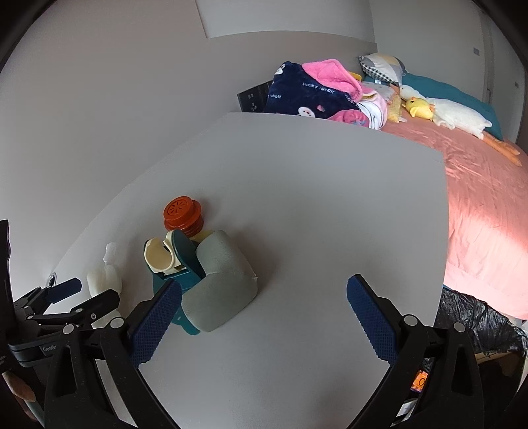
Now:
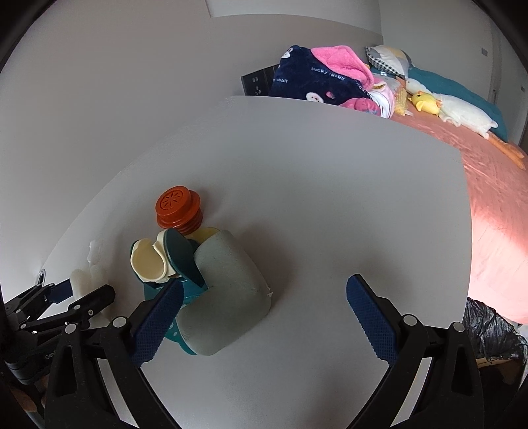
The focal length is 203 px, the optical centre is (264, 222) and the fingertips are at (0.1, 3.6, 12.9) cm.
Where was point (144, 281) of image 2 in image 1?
[154, 272]
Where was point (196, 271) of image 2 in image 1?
[198, 263]
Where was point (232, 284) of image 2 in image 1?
[225, 270]
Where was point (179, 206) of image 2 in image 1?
[184, 212]
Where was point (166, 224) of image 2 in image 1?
[173, 227]
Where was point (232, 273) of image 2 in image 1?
[225, 262]
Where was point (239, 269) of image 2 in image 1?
[230, 258]
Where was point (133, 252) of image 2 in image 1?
[146, 248]
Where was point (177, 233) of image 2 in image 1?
[182, 234]
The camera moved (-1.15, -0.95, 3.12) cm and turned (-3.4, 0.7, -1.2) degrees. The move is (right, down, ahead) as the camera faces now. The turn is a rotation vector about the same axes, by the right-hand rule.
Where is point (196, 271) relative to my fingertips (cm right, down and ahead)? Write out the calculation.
Match in image 1: (198, 263)
Lens distortion: small
Without the rotation = (198, 263) rotated by (3.4, -0.7, 1.2) degrees = (195, 249)
Parallax in y = 249 - 271 = -22 px
Pixels from centre = 249 - 222 = 27 px
Depth = (focal length × move down - pixels from centre × move ahead) / parallax = (203 × (-0.95) - 27 × 3.12) / (-22) = (-192.85 - 84.24) / (-22) = -277.09 / (-22) = 12.6 cm
Right of the camera ≈ -4.5 cm
Down from the camera ≈ 3.3 cm
Offset = (right, down, depth) - fingertips = (-4.5, 3.3, 12.6) - (0.1, 3.6, 12.9) = (-4.6, -0.3, -0.3) cm
Between the fingers? maybe
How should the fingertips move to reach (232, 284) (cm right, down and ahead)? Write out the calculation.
Match in image 1: (225, 270)
Lens distortion: small
Without the rotation = (225, 270) rotated by (3.4, -0.7, 1.2) degrees = (222, 257)
Parallax in y = 257 - 284 = -27 px
Pixels from centre = 257 - 222 = 35 px
Depth = (focal length × move down - pixels from centre × move ahead) / parallax = (203 × (-0.95) - 35 × 3.12) / (-27) = (-192.85 - 109.2) / (-27) = -302.05 / (-27) = 11.2 cm
Right of the camera ≈ -1.8 cm
Down from the camera ≈ 3.6 cm
Offset = (right, down, depth) - fingertips = (-1.8, 3.6, 11.2) - (0.1, 3.6, 12.9) = (-1.9, 0.0, -1.7) cm
Between the fingers? yes
